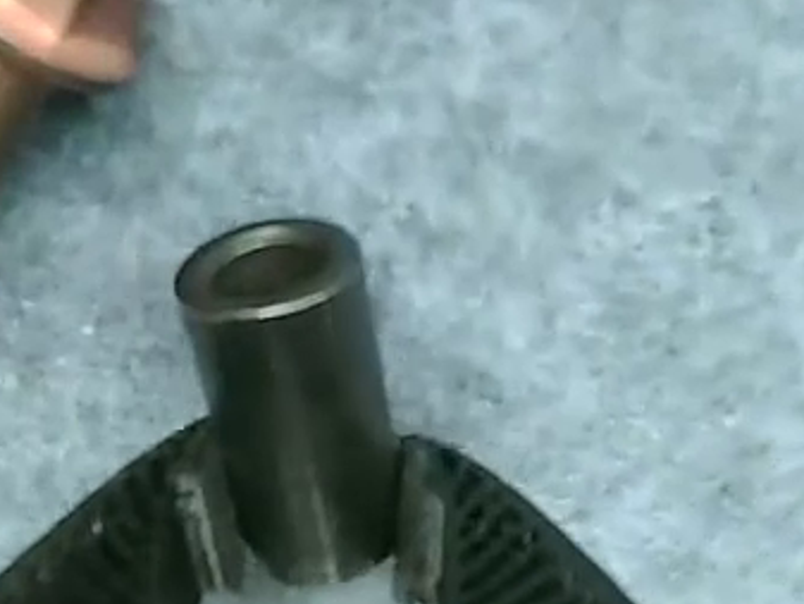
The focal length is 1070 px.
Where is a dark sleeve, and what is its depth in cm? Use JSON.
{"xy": [285, 366], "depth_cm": 10.0}
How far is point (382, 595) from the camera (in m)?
0.132
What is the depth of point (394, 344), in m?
0.119
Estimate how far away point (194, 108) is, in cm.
11.0
